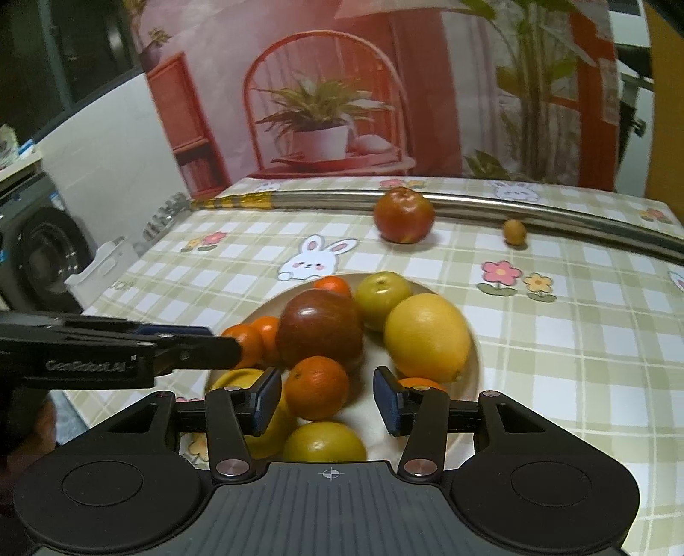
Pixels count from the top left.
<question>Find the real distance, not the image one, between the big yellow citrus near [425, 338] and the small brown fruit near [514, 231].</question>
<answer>200 mm</answer>
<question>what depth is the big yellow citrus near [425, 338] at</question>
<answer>182 mm</answer>
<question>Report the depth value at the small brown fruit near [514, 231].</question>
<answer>291 mm</answer>
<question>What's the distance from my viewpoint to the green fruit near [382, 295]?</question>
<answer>230 mm</answer>
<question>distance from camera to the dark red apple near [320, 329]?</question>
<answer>195 mm</answer>
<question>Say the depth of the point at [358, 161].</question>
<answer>717 mm</answer>
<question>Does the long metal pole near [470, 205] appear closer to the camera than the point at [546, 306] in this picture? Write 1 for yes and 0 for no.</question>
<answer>0</answer>
